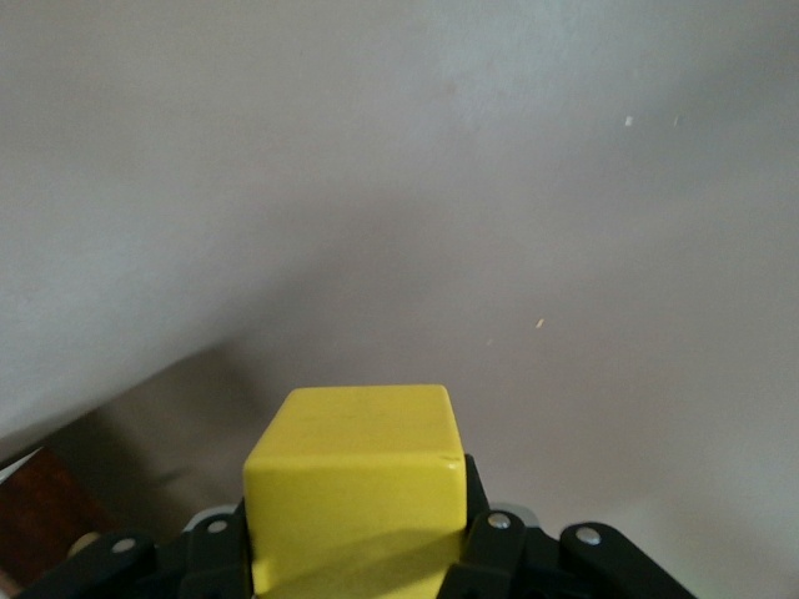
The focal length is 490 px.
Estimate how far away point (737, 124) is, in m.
0.366
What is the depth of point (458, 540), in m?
0.115
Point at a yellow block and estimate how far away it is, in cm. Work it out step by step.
Pixel: (356, 468)
Edge pixels: (245, 492), (465, 492)
Size in the image = 465 - 245 = 220 px
Real size ~ 5.2 cm
Depth = focal length * real size / size in the image = 490 * 5.2 / 220 = 11.6 cm
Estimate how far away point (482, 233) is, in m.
0.386
